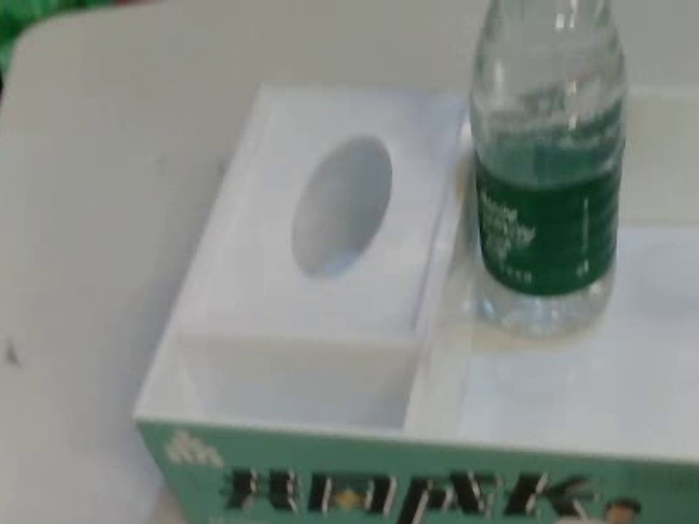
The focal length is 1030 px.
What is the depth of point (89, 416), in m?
0.50
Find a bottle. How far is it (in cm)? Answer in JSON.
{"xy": [549, 89], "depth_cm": 37.7}
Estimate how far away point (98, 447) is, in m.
0.48
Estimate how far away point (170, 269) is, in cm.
54.9
